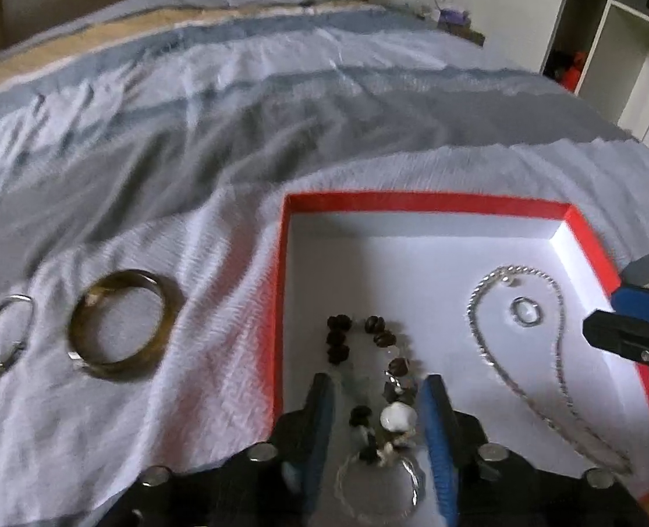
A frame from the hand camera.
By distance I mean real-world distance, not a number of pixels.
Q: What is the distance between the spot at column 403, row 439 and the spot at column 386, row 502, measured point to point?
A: 3.2 cm.
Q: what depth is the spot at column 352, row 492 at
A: 13.7 cm.
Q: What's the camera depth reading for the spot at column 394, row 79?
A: 45.1 cm.
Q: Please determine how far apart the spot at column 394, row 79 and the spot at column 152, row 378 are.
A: 46.3 cm.
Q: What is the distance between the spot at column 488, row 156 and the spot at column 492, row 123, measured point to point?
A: 10.0 cm.
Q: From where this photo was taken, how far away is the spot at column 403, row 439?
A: 15.0 cm.
